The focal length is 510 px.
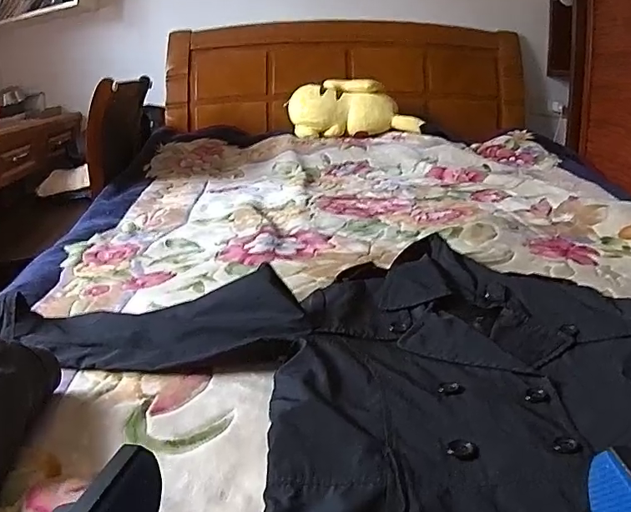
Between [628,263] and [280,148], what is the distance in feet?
3.559

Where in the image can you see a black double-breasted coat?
(471, 449)

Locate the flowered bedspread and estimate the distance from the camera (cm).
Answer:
(337, 199), 119.2 cm

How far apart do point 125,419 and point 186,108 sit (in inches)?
64.08

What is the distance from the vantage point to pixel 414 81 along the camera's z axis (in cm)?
187.0

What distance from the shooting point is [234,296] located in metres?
0.588

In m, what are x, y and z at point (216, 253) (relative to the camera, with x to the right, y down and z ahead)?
(-0.167, -0.005, 0.863)

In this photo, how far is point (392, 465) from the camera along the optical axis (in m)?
0.359

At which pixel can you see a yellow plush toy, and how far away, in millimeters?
(345, 107), 1679 millimeters

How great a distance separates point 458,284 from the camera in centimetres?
66.8

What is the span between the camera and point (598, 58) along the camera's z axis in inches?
57.97

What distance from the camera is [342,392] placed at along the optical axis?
45.7cm

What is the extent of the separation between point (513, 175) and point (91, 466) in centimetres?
118.9

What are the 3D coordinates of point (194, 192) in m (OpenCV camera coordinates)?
(-0.310, -0.165, 1.287)

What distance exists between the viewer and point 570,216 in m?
0.965

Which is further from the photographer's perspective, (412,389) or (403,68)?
(403,68)

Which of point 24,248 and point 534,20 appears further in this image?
point 534,20

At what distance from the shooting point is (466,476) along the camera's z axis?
34.3 centimetres

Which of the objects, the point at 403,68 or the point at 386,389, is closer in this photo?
the point at 386,389

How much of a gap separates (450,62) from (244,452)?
1.817m
